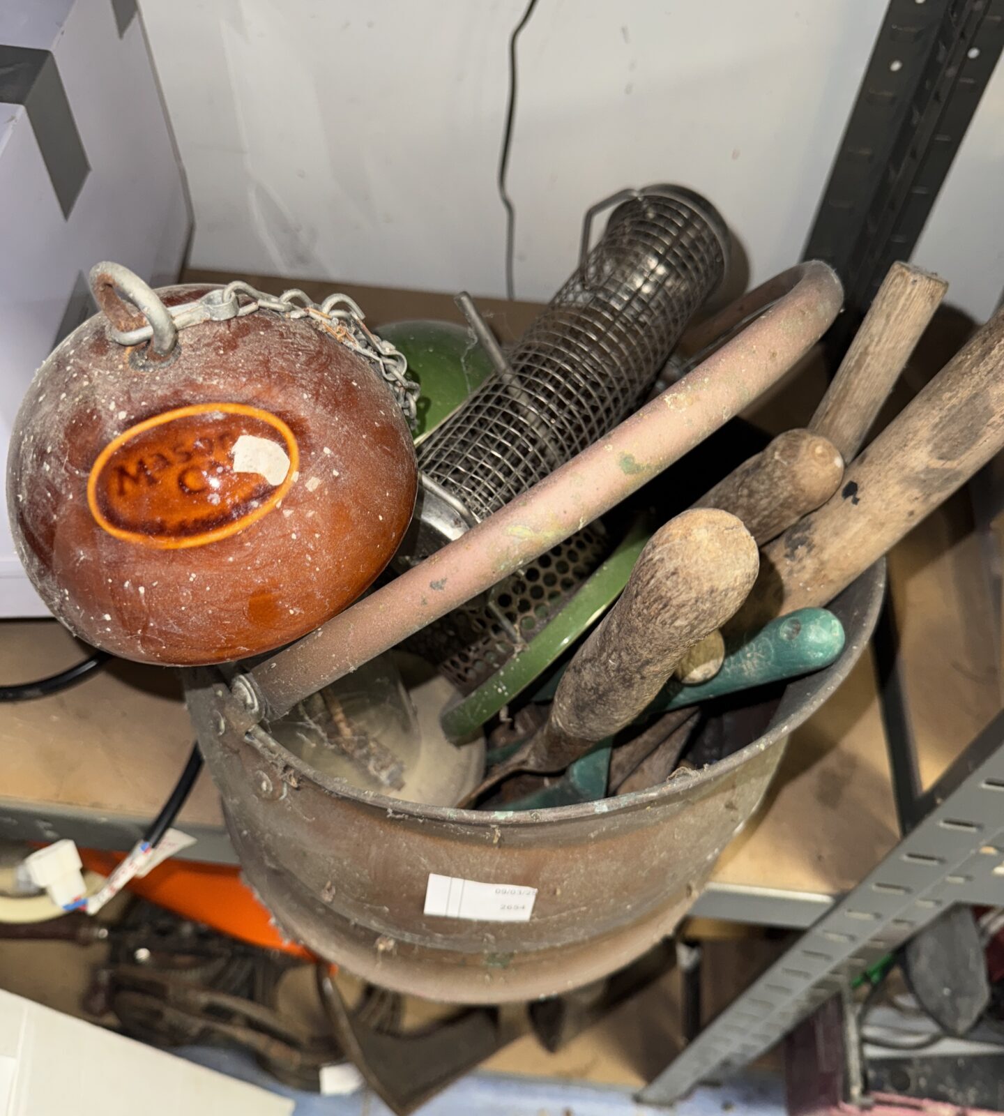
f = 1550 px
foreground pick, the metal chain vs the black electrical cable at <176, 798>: the metal chain
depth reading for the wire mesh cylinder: 821mm
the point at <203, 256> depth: 1192mm
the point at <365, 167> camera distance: 1106mm
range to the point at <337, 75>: 1042mm
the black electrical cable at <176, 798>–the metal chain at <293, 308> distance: 356mm
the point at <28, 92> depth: 823mm
